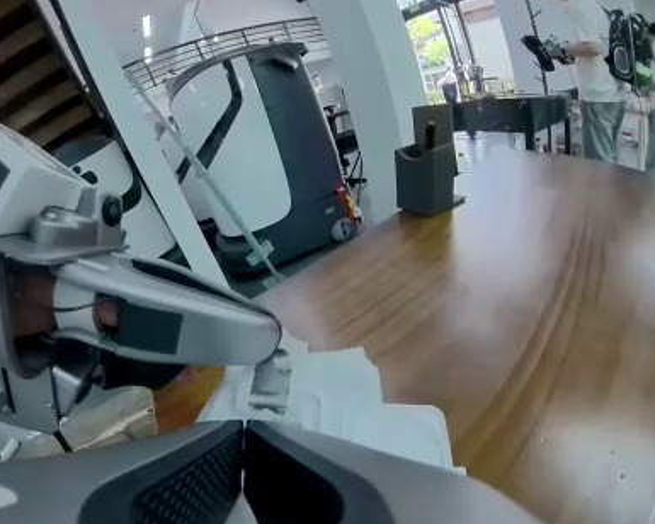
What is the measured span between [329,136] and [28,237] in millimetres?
1329

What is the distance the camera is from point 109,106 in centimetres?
54.1

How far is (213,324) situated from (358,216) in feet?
4.447

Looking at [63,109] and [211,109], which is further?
[63,109]

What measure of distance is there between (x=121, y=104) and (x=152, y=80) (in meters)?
6.030

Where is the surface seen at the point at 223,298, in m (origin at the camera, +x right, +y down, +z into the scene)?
(-0.049, 0.017, 0.115)

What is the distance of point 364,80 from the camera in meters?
0.908

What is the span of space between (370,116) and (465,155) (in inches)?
29.73

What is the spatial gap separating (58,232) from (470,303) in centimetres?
31.0

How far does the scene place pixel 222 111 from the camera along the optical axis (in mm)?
980

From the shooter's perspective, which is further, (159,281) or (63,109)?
(63,109)

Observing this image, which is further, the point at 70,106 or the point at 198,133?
the point at 70,106

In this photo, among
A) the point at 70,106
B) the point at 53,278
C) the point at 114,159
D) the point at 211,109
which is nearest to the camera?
the point at 53,278

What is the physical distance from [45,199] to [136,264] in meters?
0.059

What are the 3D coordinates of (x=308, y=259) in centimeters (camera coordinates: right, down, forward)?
(-9.3, -1.4, 132.8)

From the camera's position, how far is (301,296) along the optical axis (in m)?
0.315

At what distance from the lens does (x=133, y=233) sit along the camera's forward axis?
1.164 meters

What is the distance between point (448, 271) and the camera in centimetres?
29.7

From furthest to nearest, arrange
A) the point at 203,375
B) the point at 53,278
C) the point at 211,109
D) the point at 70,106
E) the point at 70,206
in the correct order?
1. the point at 70,106
2. the point at 211,109
3. the point at 203,375
4. the point at 70,206
5. the point at 53,278

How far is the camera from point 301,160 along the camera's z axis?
1.195 metres

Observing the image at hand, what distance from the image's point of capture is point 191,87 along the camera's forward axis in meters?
0.903

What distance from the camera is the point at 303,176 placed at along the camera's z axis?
1.219 m

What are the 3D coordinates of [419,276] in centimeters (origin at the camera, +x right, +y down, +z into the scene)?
(10.5, 1.5, 30.1)
